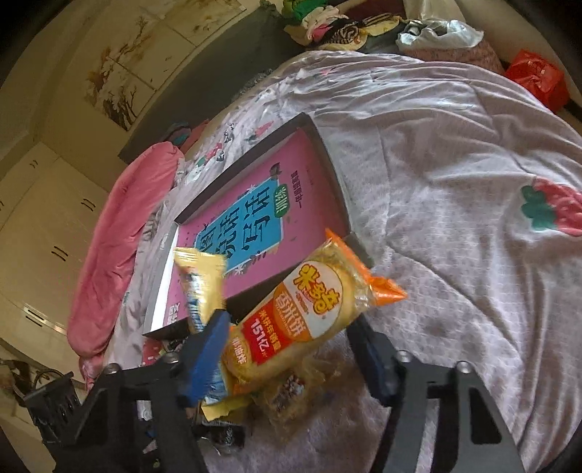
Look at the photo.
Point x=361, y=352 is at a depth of 0.086m.
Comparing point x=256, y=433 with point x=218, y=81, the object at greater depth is point x=218, y=81.
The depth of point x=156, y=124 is 1.688m.
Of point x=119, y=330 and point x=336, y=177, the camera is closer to point x=336, y=177.
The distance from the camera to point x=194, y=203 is 0.367m.
